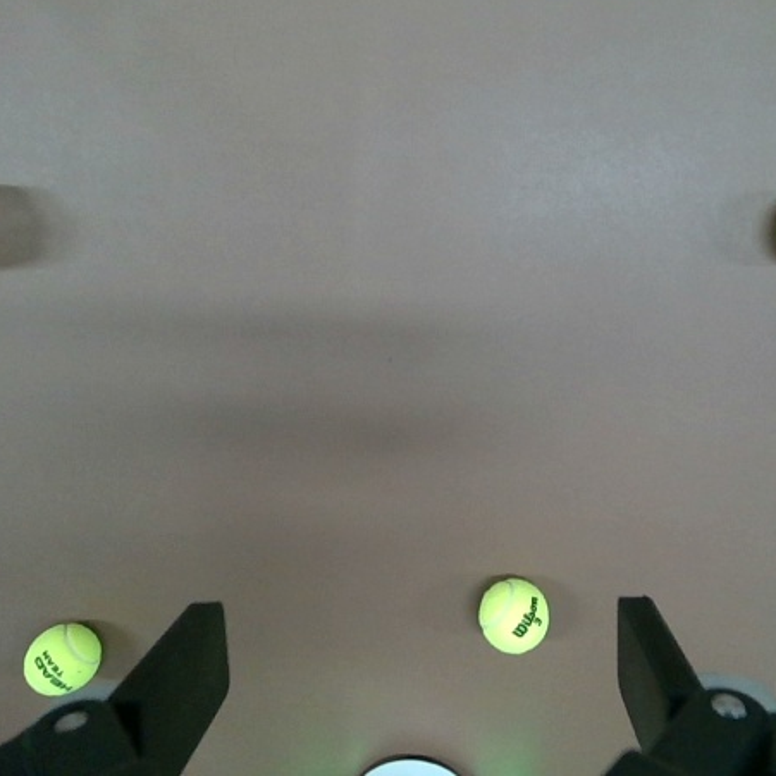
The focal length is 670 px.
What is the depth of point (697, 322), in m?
0.613
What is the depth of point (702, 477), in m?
0.642
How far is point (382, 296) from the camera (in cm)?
61.9
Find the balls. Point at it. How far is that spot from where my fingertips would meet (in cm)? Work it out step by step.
Where the fingertips would meet: at (423, 608), depth ≈ 16.4 cm
Balls: at (513, 615), depth ≈ 62.4 cm
Ahead = object depth - fingertip depth = 62.4 - 16.4 = 46.0 cm
Right of the fingertips ≈ 5.4 cm
Down from the fingertips ≈ 17.5 cm
Total distance = √(ahead² + right² + down²) = √(46.0² + 5.4² + 17.5²) = 49.5 cm
